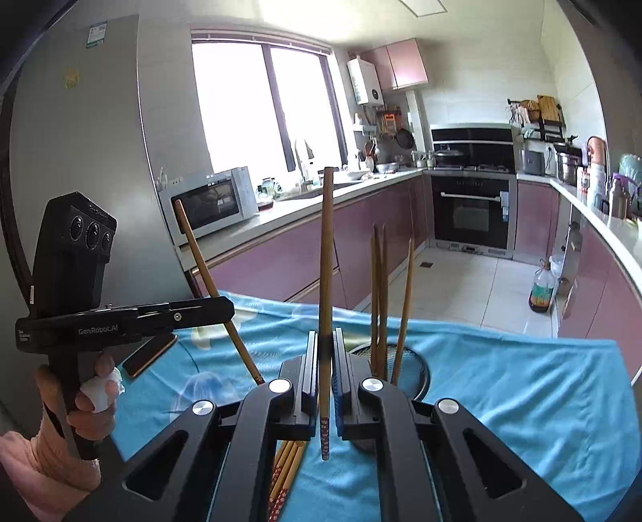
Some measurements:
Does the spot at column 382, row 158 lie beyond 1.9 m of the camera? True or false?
true

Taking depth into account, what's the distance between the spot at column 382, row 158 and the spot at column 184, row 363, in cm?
About 259.2 cm apart.

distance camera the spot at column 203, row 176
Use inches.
Approximately 34.6 in.

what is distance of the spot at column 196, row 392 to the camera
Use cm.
Maybe 33.5 cm.

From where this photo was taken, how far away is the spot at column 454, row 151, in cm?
Around 191.2 cm.

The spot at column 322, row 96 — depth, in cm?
It's roughly 194.8 cm from the lens.

